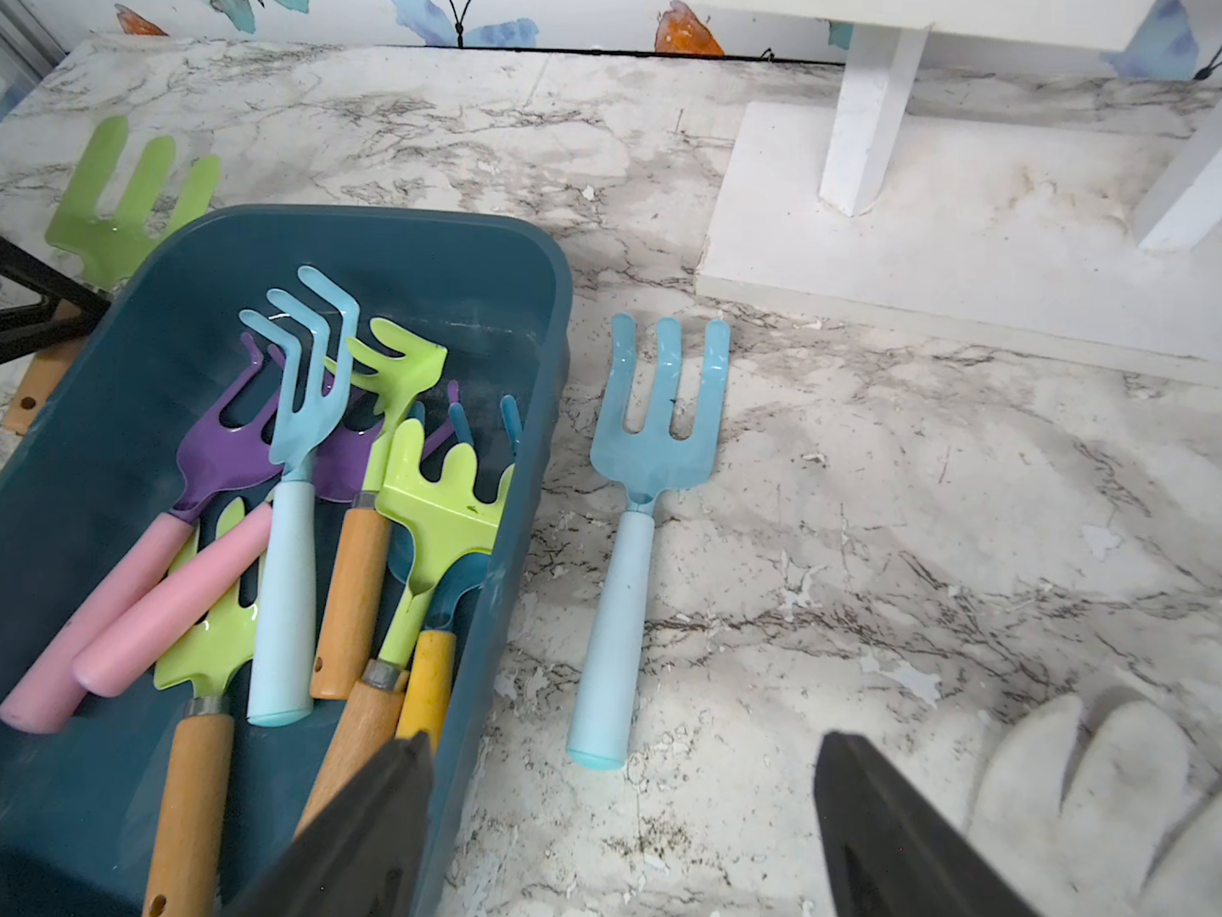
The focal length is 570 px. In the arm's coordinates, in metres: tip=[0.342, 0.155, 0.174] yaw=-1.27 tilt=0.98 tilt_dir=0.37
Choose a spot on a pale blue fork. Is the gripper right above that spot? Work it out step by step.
Pale blue fork: at (656, 421)
Going straight down, the gripper lands at: (651, 785)
Gap right in the picture ≈ 0.008 m
Gap up in the picture ≈ 0.158 m
Picture right, in the arm's axes = (cos(yaw), sin(yaw)) = (cos(-1.27), sin(-1.27)) = (0.296, -0.955)
Picture up, in the arm's axes = (-sin(yaw), cos(yaw)) = (0.955, 0.296)
Move = gap right * picture right + gap up * picture up = 0.008 * (0.296, -0.955) + 0.158 * (0.955, 0.296) = (0.153, 0.039) m
Goal = tip + move = (0.342, 0.155) + (0.153, 0.039) = (0.495, 0.194) m
Length of the move = sqrt(0.153^2 + 0.039^2) = 0.158 m
Lined up (within 0.02 m)? 0.158 >= 0.02, so no
